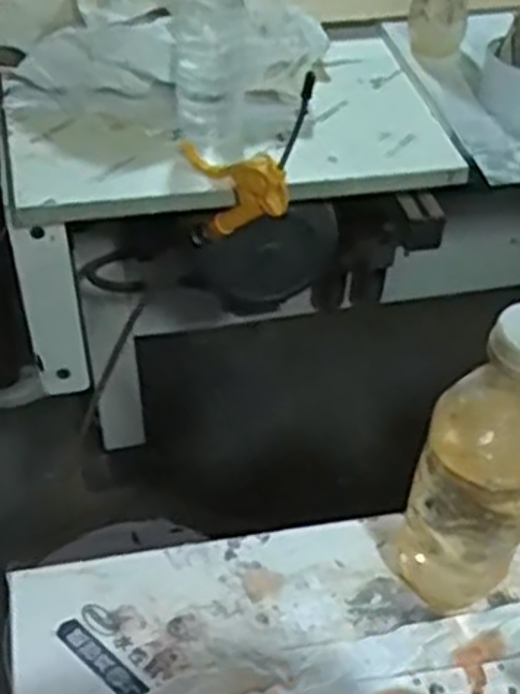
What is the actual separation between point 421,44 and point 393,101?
9.2 centimetres

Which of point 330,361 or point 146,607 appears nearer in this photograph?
point 146,607

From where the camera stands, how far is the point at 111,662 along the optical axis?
53.8cm

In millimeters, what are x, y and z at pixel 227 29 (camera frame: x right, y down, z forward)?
(-29, -294, 911)

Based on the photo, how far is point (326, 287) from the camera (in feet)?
4.835

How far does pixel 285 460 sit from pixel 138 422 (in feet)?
0.948

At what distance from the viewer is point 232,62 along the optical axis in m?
0.945

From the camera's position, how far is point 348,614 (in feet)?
1.852

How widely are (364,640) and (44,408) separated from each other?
136.6cm

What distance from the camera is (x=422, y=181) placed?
3.113ft

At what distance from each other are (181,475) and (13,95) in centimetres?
90.4

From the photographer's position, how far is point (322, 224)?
3.355 feet

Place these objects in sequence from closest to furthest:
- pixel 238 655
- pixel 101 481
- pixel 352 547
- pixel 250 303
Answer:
pixel 238 655 < pixel 352 547 < pixel 250 303 < pixel 101 481

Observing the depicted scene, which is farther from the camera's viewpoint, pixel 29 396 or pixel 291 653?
pixel 29 396

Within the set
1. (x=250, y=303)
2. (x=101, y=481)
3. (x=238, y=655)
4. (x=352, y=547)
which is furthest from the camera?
(x=101, y=481)

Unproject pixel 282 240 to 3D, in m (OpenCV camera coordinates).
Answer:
(0.025, -0.113, 1.025)

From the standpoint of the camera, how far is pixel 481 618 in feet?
1.842

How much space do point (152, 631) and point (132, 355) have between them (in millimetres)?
1047

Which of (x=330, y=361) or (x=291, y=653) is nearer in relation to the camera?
(x=291, y=653)

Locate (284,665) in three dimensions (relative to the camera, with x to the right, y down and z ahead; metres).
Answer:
(0.014, 0.181, 0.525)

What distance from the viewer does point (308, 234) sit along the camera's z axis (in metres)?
1.031

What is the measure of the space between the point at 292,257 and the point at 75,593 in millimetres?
568

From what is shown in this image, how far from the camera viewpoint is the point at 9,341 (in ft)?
5.801
